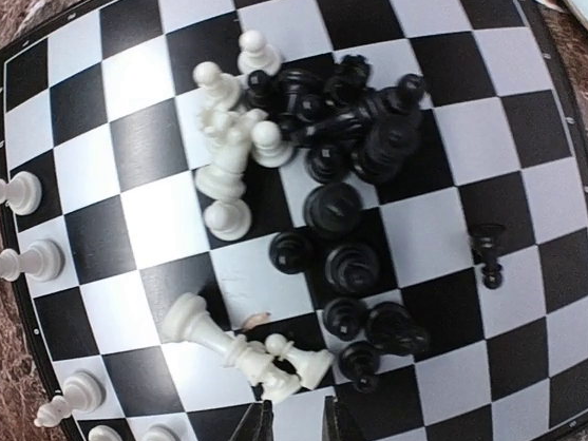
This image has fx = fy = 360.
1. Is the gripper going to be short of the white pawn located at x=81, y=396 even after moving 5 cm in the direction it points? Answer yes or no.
No
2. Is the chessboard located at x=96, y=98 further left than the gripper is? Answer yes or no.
Yes
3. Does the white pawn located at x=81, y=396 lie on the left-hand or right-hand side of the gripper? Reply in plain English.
I'm going with left.
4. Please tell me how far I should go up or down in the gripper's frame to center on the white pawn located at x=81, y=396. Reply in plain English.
It's 3.1 cm down in the gripper's frame.
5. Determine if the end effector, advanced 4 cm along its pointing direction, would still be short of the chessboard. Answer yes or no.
Yes
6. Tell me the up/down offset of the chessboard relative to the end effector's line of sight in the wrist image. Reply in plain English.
Approximately 8.3 cm up.
